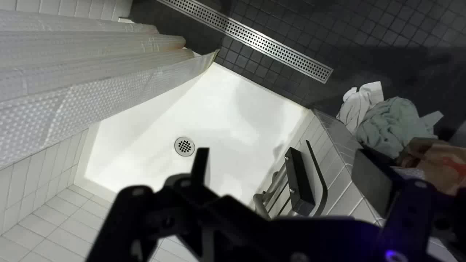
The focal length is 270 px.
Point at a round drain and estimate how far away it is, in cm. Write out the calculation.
Pixel: (184, 146)
Opposite edges: (177, 153), (191, 140)
Apparent span = sqrt((191 - 177)^2 + (153 - 140)^2) = 19 px
Actual span ≈ 11.0 cm
Depth = focal length * actual span / apparent span = 270 * 11.0 / 19 = 156.3 cm
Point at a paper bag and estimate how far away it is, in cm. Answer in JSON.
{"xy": [444, 164], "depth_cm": 95.2}
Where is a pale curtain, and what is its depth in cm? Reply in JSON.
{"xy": [90, 80], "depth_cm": 44.9}
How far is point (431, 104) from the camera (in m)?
1.16
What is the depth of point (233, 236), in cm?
8.1
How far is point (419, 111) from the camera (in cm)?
117.4
